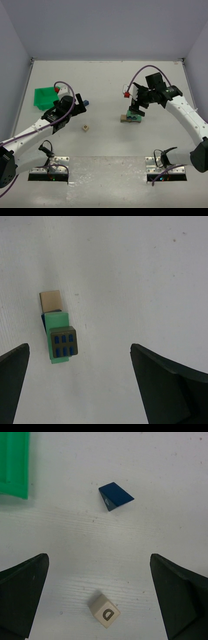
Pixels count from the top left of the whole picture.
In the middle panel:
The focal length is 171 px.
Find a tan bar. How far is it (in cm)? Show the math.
Location: (50, 299)
Edges: (41, 302), (61, 299)
Span in the image = sqrt((61 - 41)**2 + (302 - 299)**2) = 20 px
Physical span ~ 3.1 cm
Distance from the camera = focal length * physical span / span in the image = 171 * 3.1 / 20 = 26.5 cm
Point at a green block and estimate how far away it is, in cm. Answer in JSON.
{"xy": [58, 320], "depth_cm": 21.4}
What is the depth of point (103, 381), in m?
0.350
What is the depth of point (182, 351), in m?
0.379
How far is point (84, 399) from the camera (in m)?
0.346
